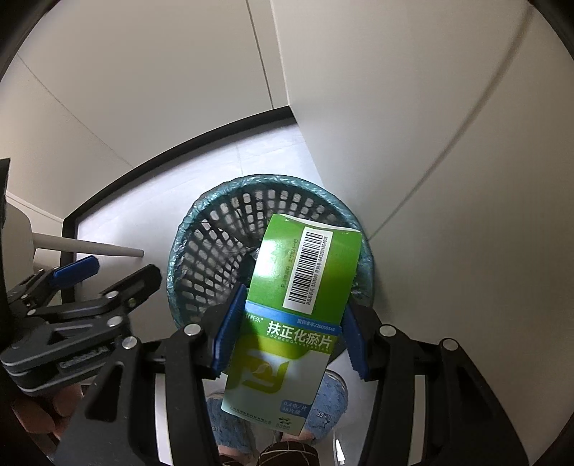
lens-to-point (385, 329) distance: 73 millimeters
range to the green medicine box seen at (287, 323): 94 millimeters
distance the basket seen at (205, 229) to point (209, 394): 449 millimeters
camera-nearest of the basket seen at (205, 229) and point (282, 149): the basket seen at (205, 229)
